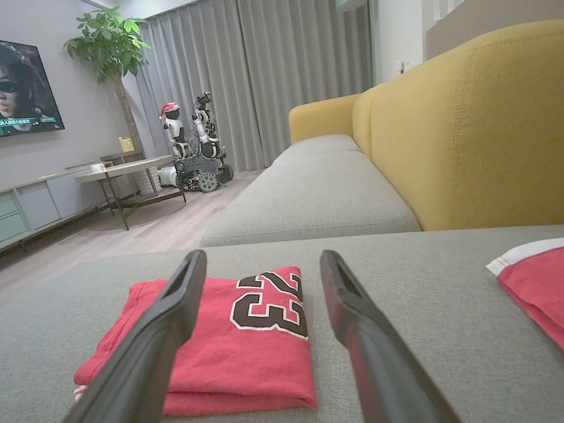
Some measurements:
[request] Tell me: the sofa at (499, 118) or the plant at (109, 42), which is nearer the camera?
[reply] the sofa
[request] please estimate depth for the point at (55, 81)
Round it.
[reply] ~259 cm
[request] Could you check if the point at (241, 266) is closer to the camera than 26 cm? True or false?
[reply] false
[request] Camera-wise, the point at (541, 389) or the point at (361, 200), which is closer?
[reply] the point at (541, 389)
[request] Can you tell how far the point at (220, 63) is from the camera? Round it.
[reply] ~365 cm
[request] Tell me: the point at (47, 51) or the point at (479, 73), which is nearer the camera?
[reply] the point at (479, 73)
